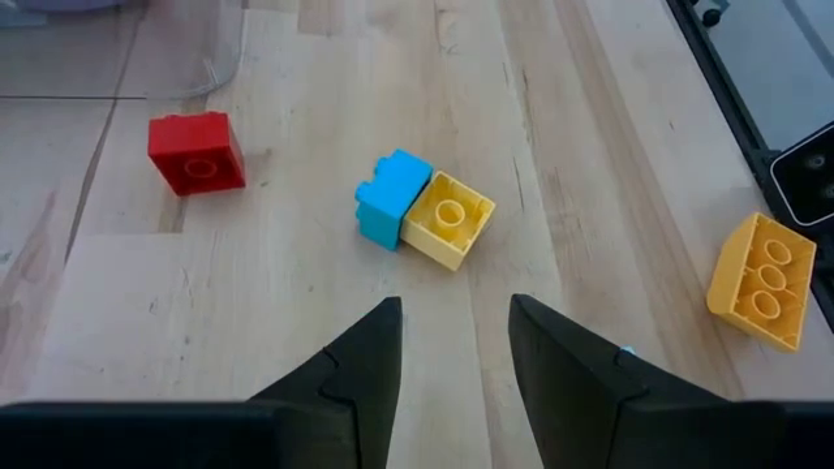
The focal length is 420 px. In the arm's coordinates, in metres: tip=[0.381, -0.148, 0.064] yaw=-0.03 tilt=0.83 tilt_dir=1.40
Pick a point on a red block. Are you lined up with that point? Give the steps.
Red block: at (196, 151)
Where the gripper would land if lowered vertically: (417, 366)
Error right in the picture ≈ -0.098 m
Error up in the picture ≈ 0.080 m
Picture right, in the arm's axes = (cos(yaw), sin(yaw)) = (cos(-0.03), sin(-0.03)) = (1.000, -0.030)
Picture up, in the arm's axes = (-sin(yaw), cos(yaw)) = (0.030, 1.000)
Move = error right · picture right + error up · picture up = -0.098 · (1.000, -0.030) + 0.080 · (0.030, 1.000) = (-0.096, 0.083) m
Target = tip + move = (0.381, -0.148) + (-0.096, 0.083) = (0.285, -0.065) m
Length of the move = √((-0.096)² + 0.083²) = 0.127 m
Lined up (within 0.02 m)? 0.127 ≥ 0.02, so no
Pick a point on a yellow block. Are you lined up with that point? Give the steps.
Yellow block: at (424, 215)
Where the gripper would land if lowered vertically: (417, 366)
Error right in the picture ≈ 0.000 m
Error up in the picture ≈ 0.060 m
Picture right, in the arm's axes = (cos(yaw), sin(yaw)) = (cos(-0.03), sin(-0.03)) = (1.000, -0.030)
Picture up, in the arm's axes = (-sin(yaw), cos(yaw)) = (0.030, 1.000)
Move = error right · picture right + error up · picture up = 0.000 · (1.000, -0.030) + 0.060 · (0.030, 1.000) = (0.002, 0.060) m
Target = tip + move = (0.381, -0.148) + (0.002, 0.060) = (0.383, -0.088) m
Length of the move = √(0.002² + 0.060²) = 0.060 m
Lined up (within 0.02 m)? 0.060 ≥ 0.02, so no
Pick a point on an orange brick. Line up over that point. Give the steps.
Orange brick: at (762, 282)
Where the gripper would land if lowered vertically: (417, 366)
Error right in the picture ≈ 0.158 m
Error up in the picture ≈ 0.036 m
Picture right, in the arm's axes = (cos(yaw), sin(yaw)) = (cos(-0.03), sin(-0.03)) = (1.000, -0.030)
Picture up, in the arm's axes = (-sin(yaw), cos(yaw)) = (0.030, 1.000)
Move = error right · picture right + error up · picture up = 0.158 · (1.000, -0.030) + 0.036 · (0.030, 1.000) = (0.159, 0.031) m
Target = tip + move = (0.381, -0.148) + (0.159, 0.031) = (0.540, -0.117) m
Length of the move = √(0.159² + 0.031²) = 0.162 m
Already lined up (within 0.02 m)? 0.162 ≥ 0.02, so no
